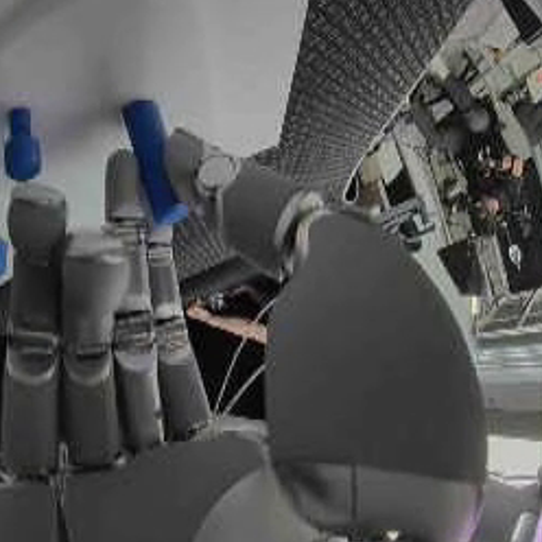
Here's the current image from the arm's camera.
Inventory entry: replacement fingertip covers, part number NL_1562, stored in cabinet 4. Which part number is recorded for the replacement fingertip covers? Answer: The recorded part number is NL_1562.
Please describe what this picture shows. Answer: A grey robotic hand holds a blue cylindrical object between its thumb and a finger above a pale surface, with other blue objects nearby and a cluttered workspace in the background.
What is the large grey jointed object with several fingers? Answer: A robotic hand
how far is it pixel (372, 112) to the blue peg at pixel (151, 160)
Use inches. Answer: About 8.5 inches.
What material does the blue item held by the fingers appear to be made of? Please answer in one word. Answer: Plastic
